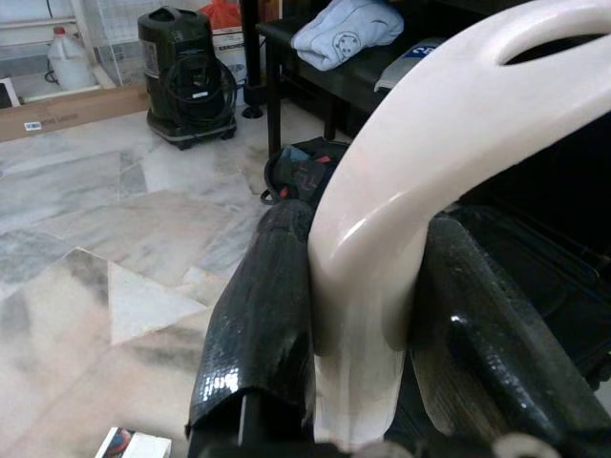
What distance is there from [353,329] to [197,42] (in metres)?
1.32

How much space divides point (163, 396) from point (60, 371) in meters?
0.23

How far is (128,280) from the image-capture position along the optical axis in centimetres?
95.0

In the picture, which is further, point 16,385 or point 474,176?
point 16,385

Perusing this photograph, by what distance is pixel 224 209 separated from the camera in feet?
3.78

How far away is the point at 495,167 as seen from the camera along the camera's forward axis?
6.5 cm

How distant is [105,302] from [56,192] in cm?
49.2

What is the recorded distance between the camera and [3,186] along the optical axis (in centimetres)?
118.8

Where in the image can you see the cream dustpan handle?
(430, 182)

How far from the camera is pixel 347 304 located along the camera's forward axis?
0.07m

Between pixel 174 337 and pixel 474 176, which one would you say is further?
pixel 174 337

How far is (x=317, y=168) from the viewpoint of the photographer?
851mm

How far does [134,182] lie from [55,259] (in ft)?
1.11

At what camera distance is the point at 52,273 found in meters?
0.95

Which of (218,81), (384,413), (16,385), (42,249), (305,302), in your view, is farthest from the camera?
(218,81)

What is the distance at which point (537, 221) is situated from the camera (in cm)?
86.0

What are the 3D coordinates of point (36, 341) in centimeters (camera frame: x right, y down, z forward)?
(-58.3, 25.5, 83.0)

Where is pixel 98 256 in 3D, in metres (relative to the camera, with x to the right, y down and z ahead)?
(-0.540, 0.085, 1.000)
